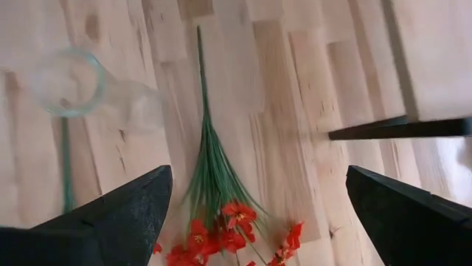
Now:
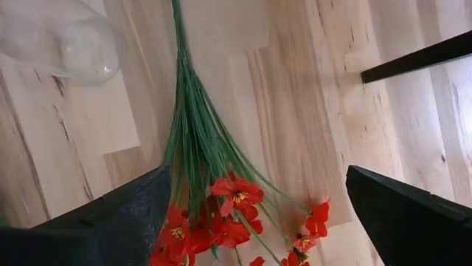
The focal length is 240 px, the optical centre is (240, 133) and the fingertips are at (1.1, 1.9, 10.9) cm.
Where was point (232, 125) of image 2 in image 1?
[237, 166]
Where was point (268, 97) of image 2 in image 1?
[263, 147]
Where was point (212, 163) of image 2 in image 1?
[222, 192]
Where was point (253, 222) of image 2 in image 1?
[249, 234]
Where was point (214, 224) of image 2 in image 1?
[222, 234]
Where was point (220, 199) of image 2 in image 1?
[227, 217]
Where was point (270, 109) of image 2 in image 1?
[264, 155]
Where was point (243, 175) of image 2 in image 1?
[243, 201]
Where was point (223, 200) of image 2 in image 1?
[229, 218]
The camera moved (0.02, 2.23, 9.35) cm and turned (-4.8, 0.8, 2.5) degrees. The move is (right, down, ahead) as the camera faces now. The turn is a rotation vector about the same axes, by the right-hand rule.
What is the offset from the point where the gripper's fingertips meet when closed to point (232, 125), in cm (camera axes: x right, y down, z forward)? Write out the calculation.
Match in image 1: (237, 166)
Lens distortion: small
Without the rotation = (237, 166) rotated by (4.8, -0.8, -2.5) degrees = (235, 146)
Parallax in y = 146 - 125 = 21 px
Pixels from centre = 146 - 133 = 13 px
Depth = (focal length · move down - pixels from centre · move ahead) / parallax = (240 · 2.23 - 13 · 9.35) / 21 = (535.2 - 121.55) / 21 = 413.65 / 21 = 19.7 cm
Right of the camera = (x - centre x) · depth / focal length = (232 - 240) · 19.7 / 240 = -0.7 cm
Down from the camera = (y - centre y) · depth / focal length = (125 - 133) · 19.7 / 240 = -0.7 cm
Offset = (right, down, depth) - fingertips = (-0.7, -0.7, 19.7) - (1.1, 1.9, 10.9) = (-1.8, -2.6, 8.8) cm
Between the fingers? no
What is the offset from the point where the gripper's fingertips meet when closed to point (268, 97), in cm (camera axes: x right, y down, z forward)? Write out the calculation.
Match in image 1: (263, 147)
Lens distortion: small
Without the rotation = (263, 147) rotated by (4.8, -0.8, -2.5) degrees = (260, 126)
Parallax in y = 126 - 97 = 29 px
Pixels from centre = 126 - 133 = -7 px
Depth = (focal length · move down - pixels from centre · move ahead) / parallax = (240 · 2.23 - (-7) · 9.35) / 29 = (535.2 - (-65.45)) / 29 = 600.65 / 29 = 20.7 cm
Right of the camera = (x - centre x) · depth / focal length = (268 - 240) · 20.7 / 240 = 2.4 cm
Down from the camera = (y - centre y) · depth / focal length = (97 - 133) · 20.7 / 240 = -3.1 cm
Offset = (right, down, depth) - fingertips = (2.4, -3.1, 20.7) - (1.1, 1.9, 10.9) = (1.3, -5.0, 9.8) cm
Between the fingers? no
